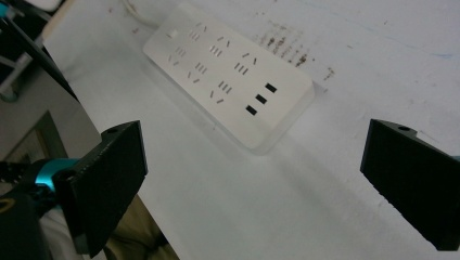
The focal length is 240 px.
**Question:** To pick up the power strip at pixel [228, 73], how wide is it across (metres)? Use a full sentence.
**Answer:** The estimated width of the power strip at pixel [228, 73] is 0.085 metres.

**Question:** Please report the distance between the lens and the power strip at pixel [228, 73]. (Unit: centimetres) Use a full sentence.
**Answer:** The power strip at pixel [228, 73] lies at roughly 24.6 centimetres from the camera.

